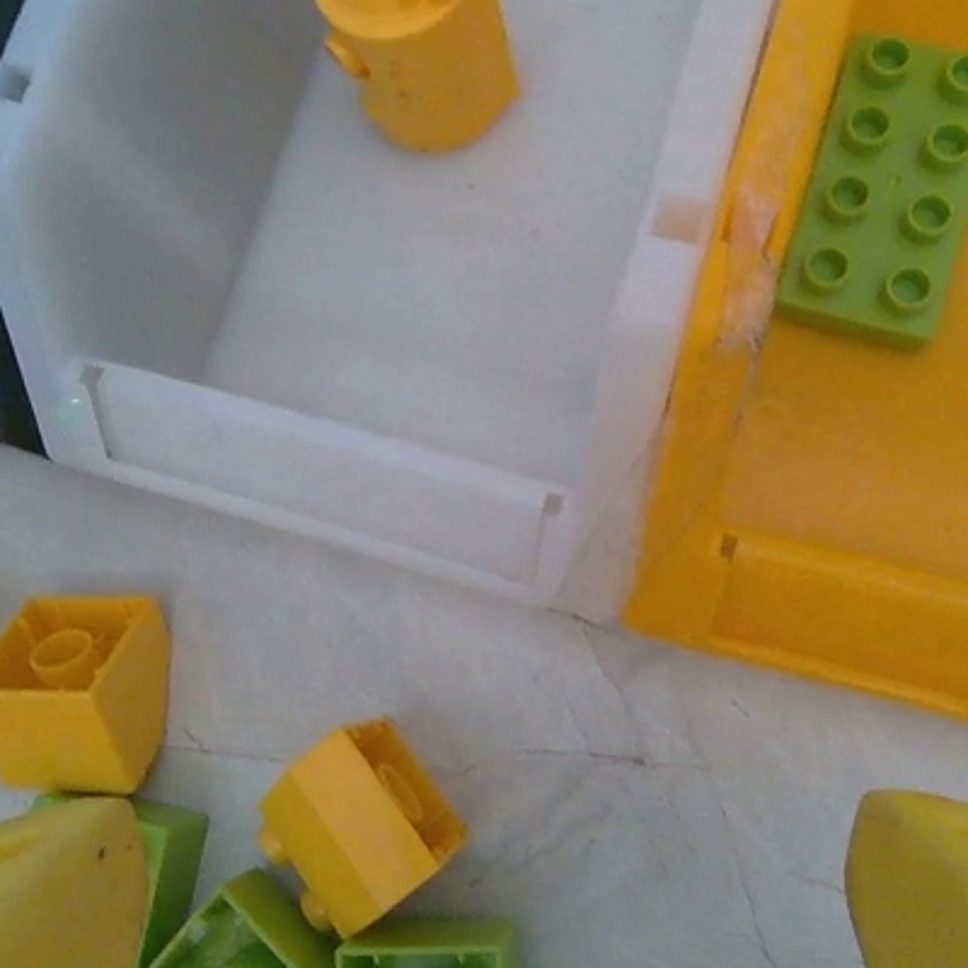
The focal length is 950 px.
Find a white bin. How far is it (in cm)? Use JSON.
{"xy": [335, 448], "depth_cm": 17.1}
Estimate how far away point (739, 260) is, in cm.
12.7
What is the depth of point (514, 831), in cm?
19.7
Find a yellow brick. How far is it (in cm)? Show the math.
Pixel: (417, 25)
Endpoints: (326, 44), (498, 4)
Span in the image = sqrt((498 - 326)^2 + (44 - 4)^2) = 177 px
Real span: about 3.6 cm
Distance from the camera = focal length * real span / span in the image = 950 * 3.6 / 177 = 19.3 cm
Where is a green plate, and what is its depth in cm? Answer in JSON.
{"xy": [889, 187], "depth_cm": 19.2}
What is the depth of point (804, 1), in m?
0.133
